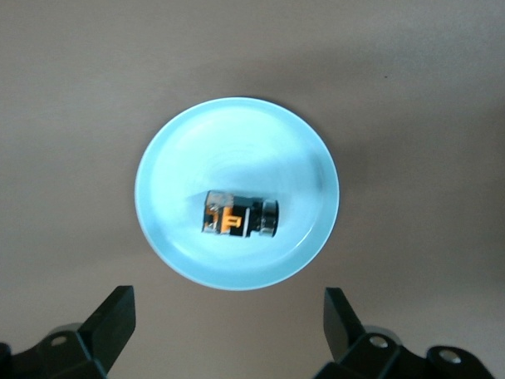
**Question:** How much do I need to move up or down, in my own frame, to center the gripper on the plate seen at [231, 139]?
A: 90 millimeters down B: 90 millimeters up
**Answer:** B: 90 millimeters up

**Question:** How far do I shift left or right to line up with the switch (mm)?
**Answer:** 2 millimeters right

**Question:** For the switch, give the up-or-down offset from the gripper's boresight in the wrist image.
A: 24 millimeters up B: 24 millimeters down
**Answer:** A: 24 millimeters up

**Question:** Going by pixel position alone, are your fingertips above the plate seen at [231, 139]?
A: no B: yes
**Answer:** A: no

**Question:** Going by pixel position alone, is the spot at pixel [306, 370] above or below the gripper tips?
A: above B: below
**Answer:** B: below

